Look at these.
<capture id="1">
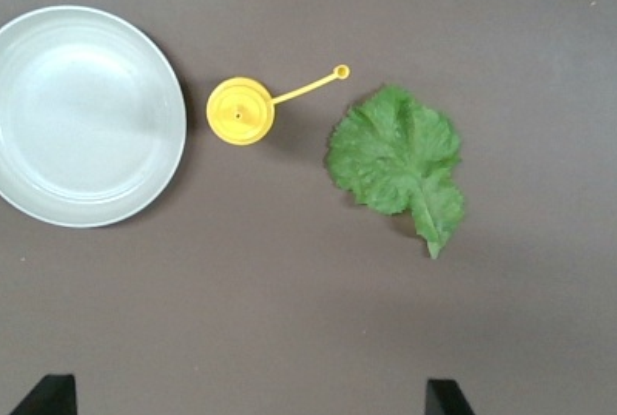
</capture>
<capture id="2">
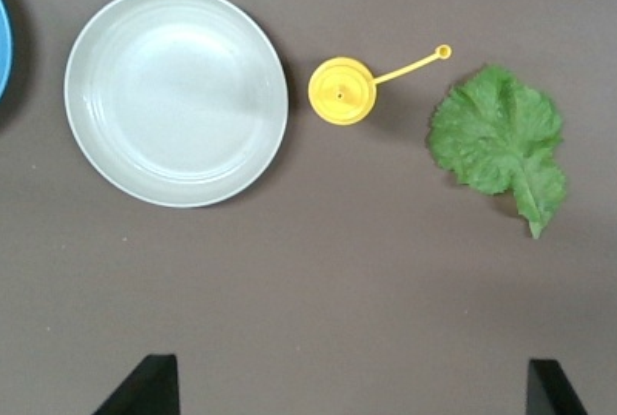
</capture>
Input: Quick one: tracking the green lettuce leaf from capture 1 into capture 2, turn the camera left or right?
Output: right
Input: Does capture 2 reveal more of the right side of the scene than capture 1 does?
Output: no
